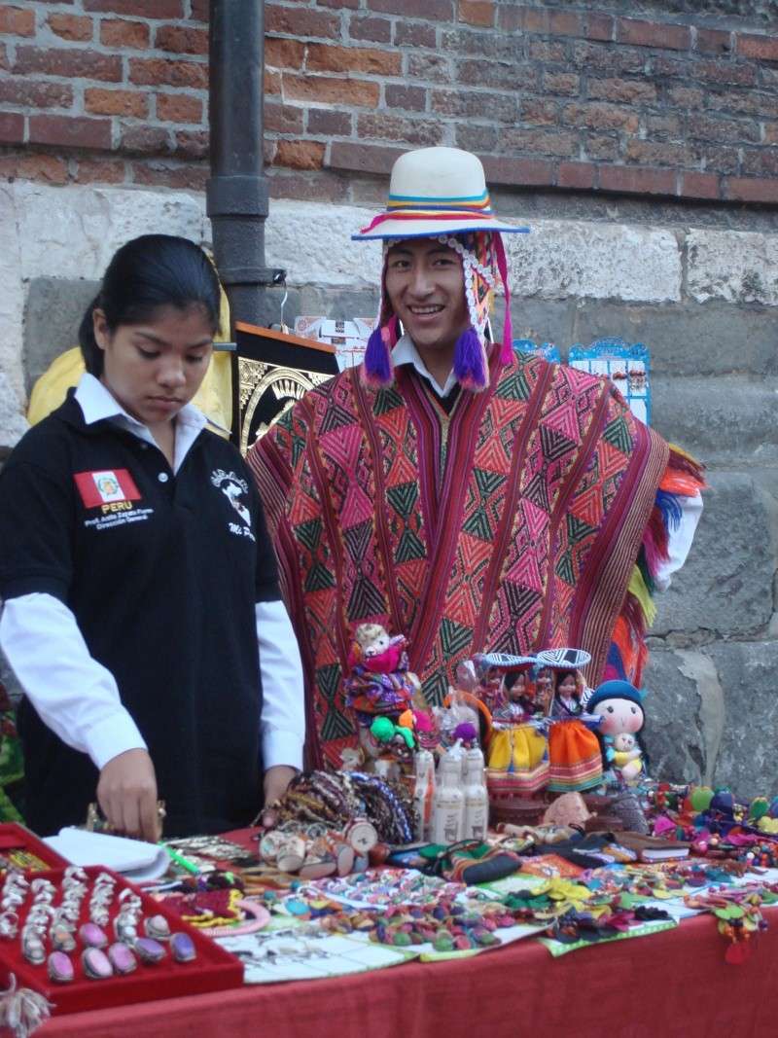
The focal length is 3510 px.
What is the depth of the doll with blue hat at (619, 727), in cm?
623.4
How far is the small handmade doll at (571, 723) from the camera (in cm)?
609.8
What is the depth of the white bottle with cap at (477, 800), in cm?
578.9
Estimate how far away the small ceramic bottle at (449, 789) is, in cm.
575.4
